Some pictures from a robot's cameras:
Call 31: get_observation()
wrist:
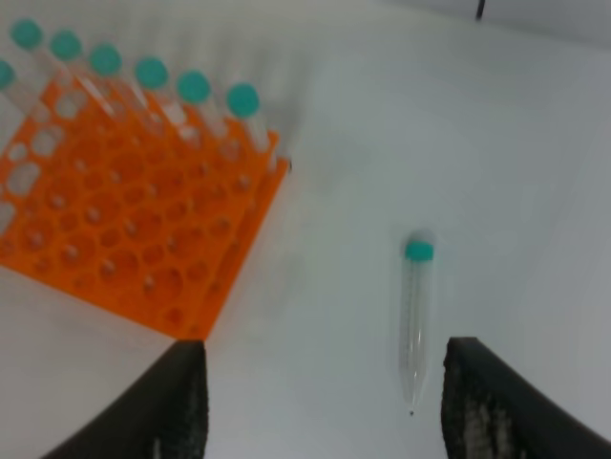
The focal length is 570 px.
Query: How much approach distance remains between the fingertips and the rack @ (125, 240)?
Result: Around 10.9 in
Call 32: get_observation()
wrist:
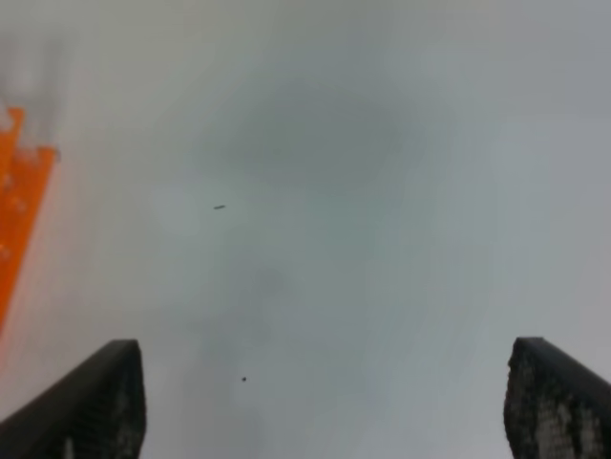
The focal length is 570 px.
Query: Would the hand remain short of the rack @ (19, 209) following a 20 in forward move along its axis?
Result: No
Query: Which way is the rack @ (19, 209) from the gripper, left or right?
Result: Left
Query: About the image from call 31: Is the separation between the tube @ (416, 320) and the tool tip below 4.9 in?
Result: No
